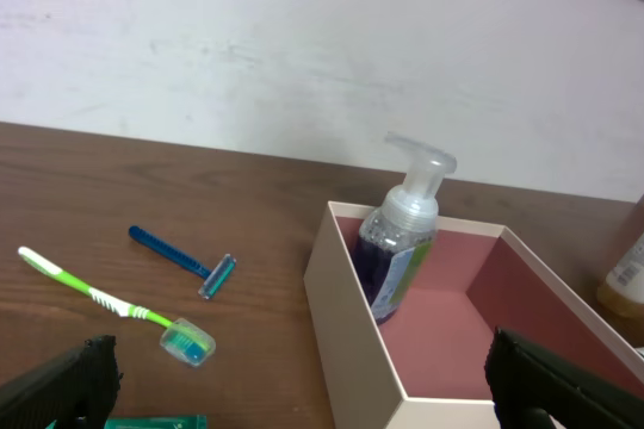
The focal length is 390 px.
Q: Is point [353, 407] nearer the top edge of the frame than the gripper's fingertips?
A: No
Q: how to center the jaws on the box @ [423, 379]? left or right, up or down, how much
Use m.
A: Right: 0.107 m, down: 0.190 m
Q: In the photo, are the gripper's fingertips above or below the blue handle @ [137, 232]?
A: Below
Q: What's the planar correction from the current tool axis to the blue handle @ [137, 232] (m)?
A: Left: 0.156 m, down: 0.111 m
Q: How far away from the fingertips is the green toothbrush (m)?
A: 0.218 m
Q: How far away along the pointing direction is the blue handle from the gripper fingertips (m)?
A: 0.264 m
